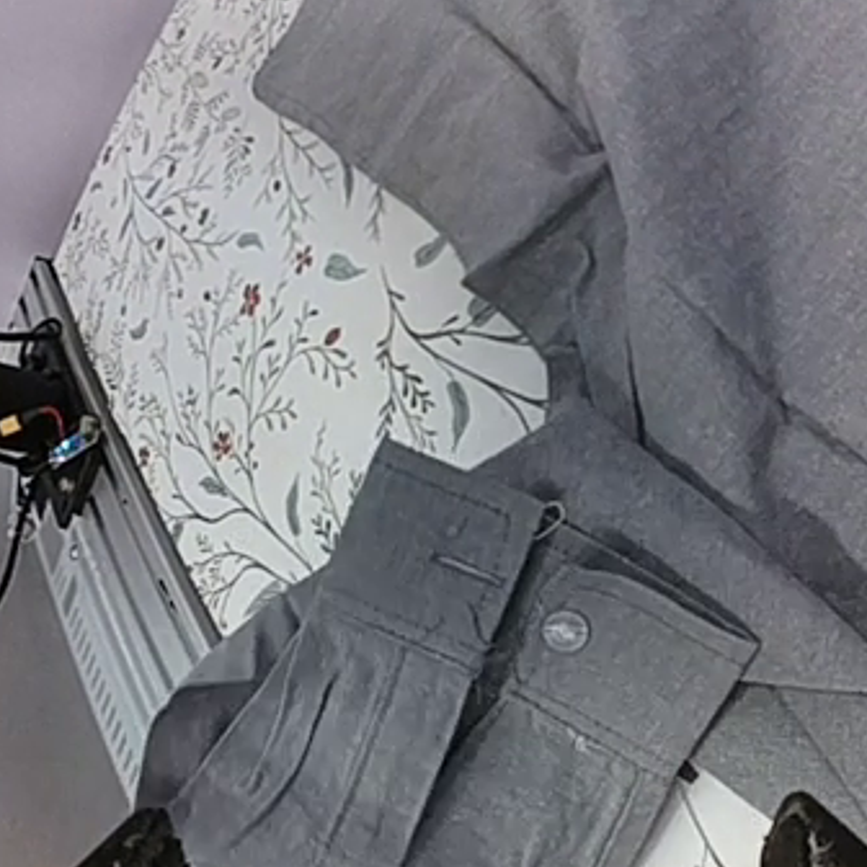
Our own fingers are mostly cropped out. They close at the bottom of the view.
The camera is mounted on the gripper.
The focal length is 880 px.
Query: Left/right offset of the grey garment at (845, 114) with respect to the end effector? Answer in millimeters. No need to be exact.
Result: 112 mm right.
Query: Along the gripper's pointing direction, how far is the fingertip plane from the grey garment at (845, 114)? Answer in millimeters. No need to be exact.
Result: 183 mm.
Query: In the end effector frame, what up/down move lines me up with the grey garment at (845, 114)? Answer in millimeters. No need to be exact.
Result: 64 mm up.
